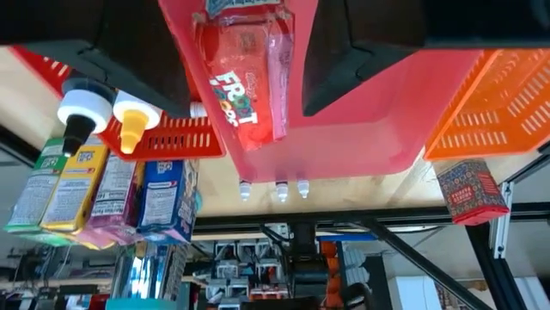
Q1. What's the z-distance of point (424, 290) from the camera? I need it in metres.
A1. 4.523

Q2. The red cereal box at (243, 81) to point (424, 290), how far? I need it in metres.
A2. 5.567

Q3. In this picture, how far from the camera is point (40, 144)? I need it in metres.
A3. 0.362

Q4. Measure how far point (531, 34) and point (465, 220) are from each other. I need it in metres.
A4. 0.471

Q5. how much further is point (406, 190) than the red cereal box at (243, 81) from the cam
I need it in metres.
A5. 0.406

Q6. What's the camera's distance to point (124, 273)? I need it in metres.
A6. 0.396

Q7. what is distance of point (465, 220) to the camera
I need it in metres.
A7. 0.412

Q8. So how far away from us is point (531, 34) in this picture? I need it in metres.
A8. 0.035

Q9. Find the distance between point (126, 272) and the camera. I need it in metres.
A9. 0.397

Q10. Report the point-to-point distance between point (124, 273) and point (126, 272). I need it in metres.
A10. 0.004

